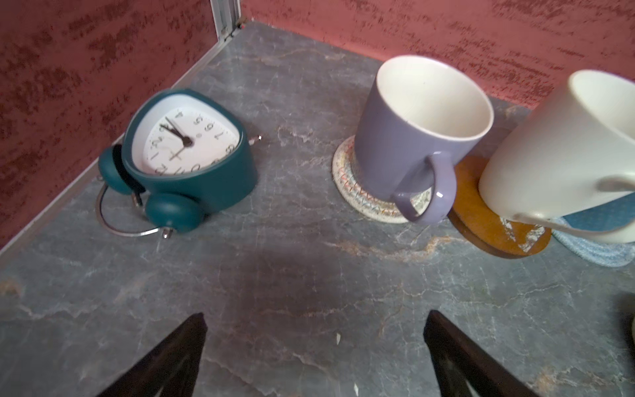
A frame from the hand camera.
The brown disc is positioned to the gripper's right.
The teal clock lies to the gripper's left.
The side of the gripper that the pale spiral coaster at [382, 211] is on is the right.
